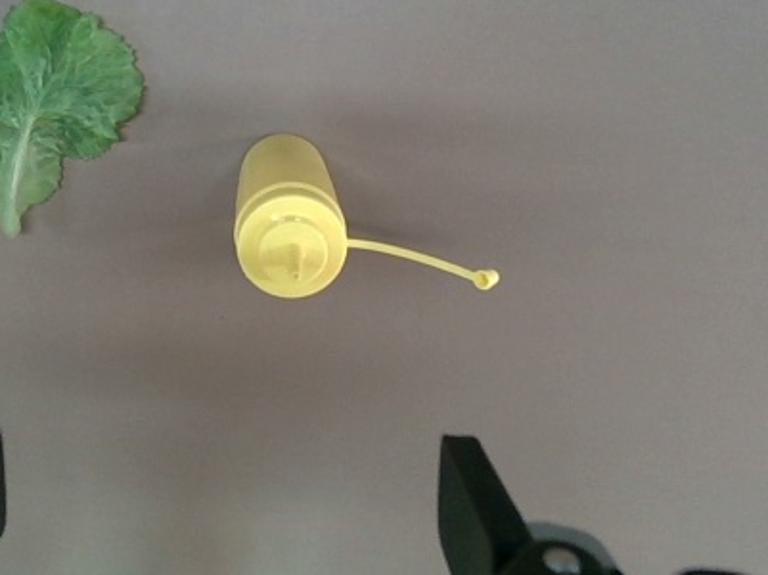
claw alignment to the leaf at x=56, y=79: 14.5 cm to the left, then 9.1 cm up
